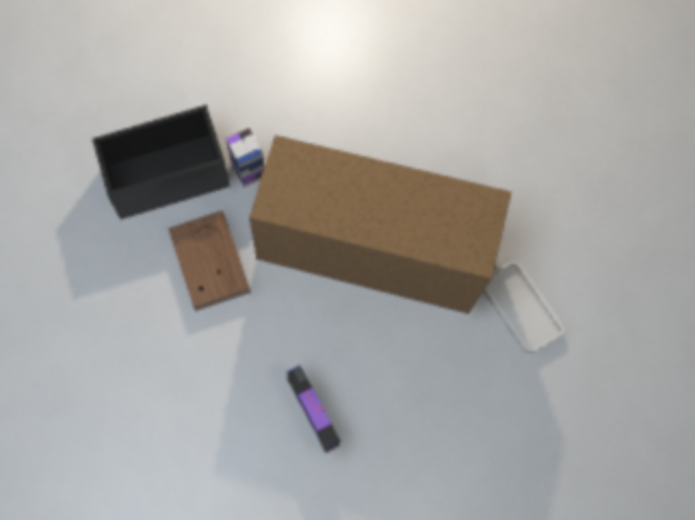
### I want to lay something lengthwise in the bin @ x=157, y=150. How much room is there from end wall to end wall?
12.7 centimeters

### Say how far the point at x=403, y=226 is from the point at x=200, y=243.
25.5 centimeters

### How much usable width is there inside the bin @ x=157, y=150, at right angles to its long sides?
6.5 centimeters

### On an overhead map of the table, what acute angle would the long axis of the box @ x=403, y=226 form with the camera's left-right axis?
14 deg

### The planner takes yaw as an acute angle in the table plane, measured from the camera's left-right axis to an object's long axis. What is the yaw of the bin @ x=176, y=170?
19 deg

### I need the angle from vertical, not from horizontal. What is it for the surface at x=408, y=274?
0 deg

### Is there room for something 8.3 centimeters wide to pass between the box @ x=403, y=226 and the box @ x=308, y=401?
Yes

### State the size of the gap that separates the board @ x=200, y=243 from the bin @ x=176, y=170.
3.3 centimeters

